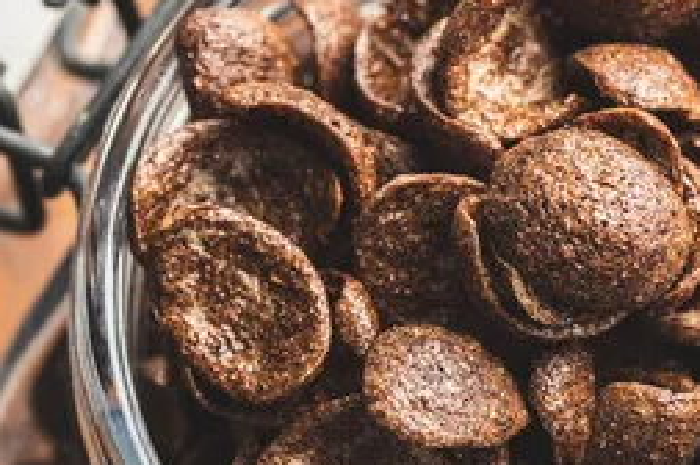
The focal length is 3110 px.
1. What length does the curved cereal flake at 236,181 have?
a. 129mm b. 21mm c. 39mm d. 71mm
b
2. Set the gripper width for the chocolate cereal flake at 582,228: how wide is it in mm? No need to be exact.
23mm
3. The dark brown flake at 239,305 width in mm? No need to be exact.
21mm
